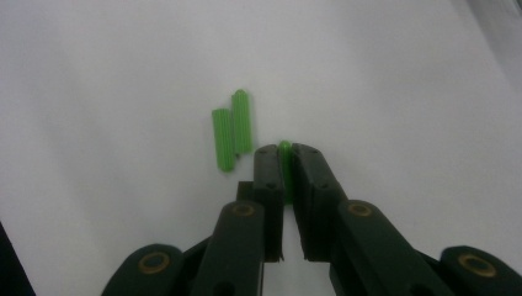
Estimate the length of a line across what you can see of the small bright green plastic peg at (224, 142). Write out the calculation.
Physical span ≈ 2.5 cm
Opposite edges: (221, 108), (227, 170)
Apparent span = √((227 − 221)² + (170 − 108)²) = 62 px
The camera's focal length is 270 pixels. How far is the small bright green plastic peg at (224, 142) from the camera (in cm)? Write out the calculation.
Depth = focal length × physical span ÷ apparent span = 270 × 2.5 ÷ 62 = 10.9 cm
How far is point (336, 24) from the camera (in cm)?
11.0
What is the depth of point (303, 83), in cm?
11.1
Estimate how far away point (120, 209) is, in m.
0.12
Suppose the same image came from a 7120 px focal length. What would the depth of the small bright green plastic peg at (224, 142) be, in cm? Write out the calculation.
Depth = focal length × physical span ÷ apparent span = 7120 × 2.5 ÷ 62 = 287.1 cm
